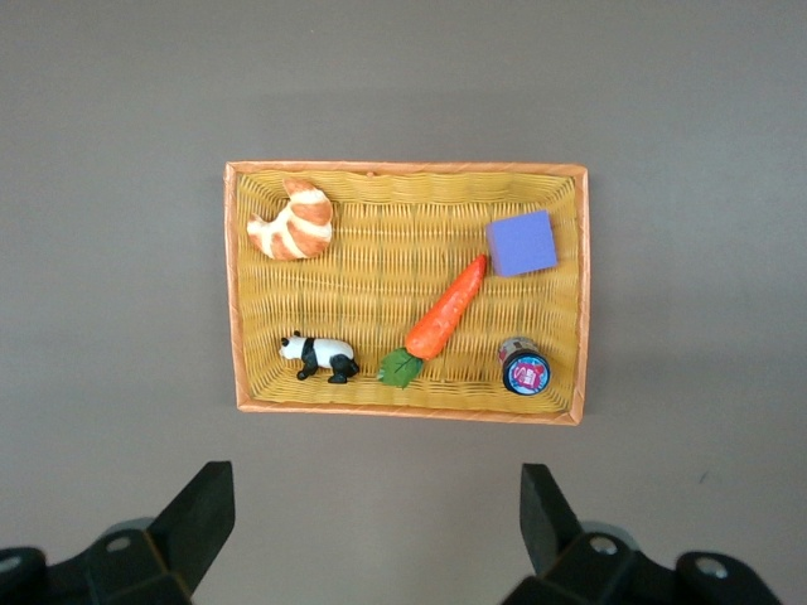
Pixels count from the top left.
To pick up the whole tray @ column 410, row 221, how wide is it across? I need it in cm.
28.0 cm
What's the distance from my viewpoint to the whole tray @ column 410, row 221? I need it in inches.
23.2 in
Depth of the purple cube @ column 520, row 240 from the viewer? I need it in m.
0.519 m
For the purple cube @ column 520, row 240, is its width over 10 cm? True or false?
False
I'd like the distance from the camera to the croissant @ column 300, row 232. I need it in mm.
553 mm
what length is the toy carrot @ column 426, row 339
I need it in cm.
16.9 cm
